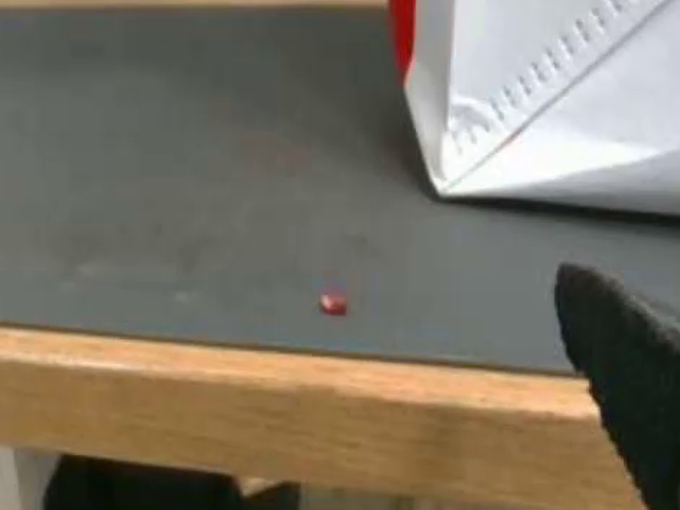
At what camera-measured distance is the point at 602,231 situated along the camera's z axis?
27.3 cm

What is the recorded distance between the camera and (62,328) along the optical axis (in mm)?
211

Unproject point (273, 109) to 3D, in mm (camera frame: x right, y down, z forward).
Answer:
(-35, -57, 368)

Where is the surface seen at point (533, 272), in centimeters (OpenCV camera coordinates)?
(6.3, 0.4, 25.0)

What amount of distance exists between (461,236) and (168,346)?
11.3 cm

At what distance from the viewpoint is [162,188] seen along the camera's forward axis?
0.950 ft

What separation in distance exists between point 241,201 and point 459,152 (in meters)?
0.084

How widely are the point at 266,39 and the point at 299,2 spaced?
0.335 ft

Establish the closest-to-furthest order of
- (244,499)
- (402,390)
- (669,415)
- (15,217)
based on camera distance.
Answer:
(669,415)
(402,390)
(15,217)
(244,499)

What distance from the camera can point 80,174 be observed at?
0.297 metres

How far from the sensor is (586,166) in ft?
0.857

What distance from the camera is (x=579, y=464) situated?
206 millimetres

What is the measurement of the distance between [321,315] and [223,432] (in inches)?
1.64

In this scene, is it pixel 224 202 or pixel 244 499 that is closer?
pixel 224 202

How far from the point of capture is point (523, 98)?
26.0cm

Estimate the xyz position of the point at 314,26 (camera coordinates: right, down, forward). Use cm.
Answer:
(-2.0, -12.2, 50.9)

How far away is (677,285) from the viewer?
0.246 m

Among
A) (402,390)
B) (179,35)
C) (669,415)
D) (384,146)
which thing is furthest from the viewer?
(179,35)

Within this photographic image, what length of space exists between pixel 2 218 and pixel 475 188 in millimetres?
182

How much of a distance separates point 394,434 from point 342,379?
19 mm

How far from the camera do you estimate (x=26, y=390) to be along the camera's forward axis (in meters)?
0.205

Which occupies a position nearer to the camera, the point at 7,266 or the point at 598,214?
the point at 7,266

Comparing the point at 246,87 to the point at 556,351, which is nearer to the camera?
the point at 556,351
